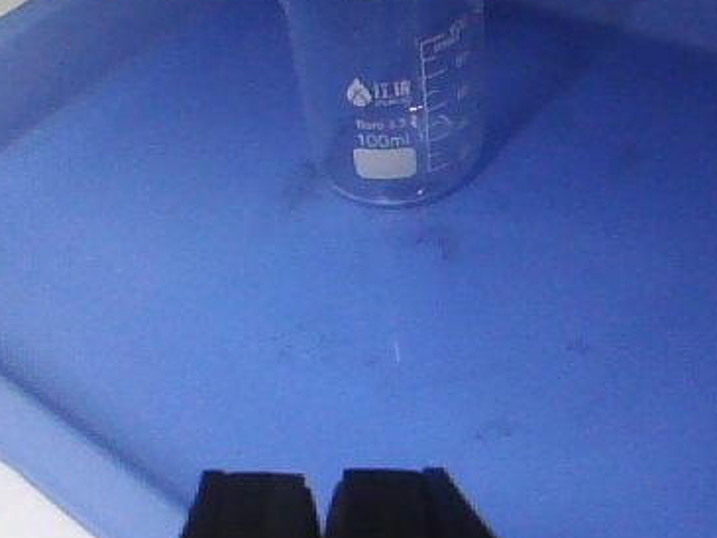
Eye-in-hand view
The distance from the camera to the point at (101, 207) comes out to 304 mm.
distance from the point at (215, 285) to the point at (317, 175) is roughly 54 mm
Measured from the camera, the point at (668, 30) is 338 mm away.
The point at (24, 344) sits 264 mm from the camera.
